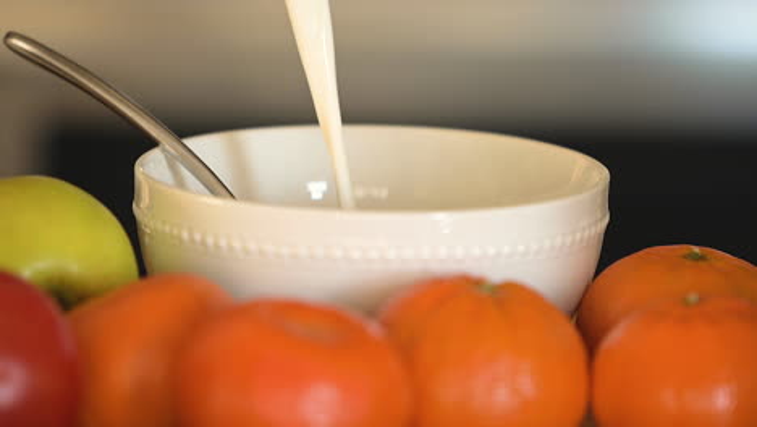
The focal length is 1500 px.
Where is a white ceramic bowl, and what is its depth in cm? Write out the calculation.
Location: (390, 220)
Endpoints: (135, 214), (607, 214)
Span in the image = 607 − 135 = 472 px
Real span ≈ 15.6 cm
Distance from the camera = focal length × real span ÷ span in the image = 1500 × 15.6 ÷ 472 = 49.6 cm
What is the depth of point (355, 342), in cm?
42.1
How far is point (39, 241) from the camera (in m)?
0.502
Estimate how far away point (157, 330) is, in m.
0.434
